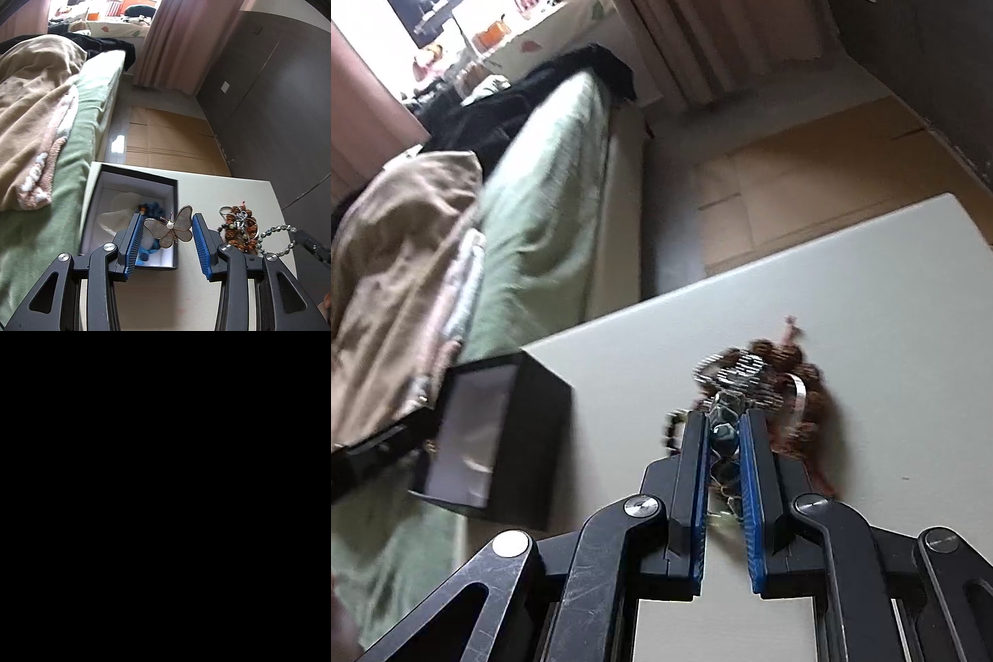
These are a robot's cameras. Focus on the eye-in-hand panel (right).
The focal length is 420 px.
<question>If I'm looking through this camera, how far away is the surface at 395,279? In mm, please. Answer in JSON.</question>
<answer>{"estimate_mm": 524}</answer>
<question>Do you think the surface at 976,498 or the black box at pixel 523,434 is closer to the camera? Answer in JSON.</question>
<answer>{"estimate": "surface at 976,498"}</answer>
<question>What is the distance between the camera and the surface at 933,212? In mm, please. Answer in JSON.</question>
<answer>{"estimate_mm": 236}</answer>
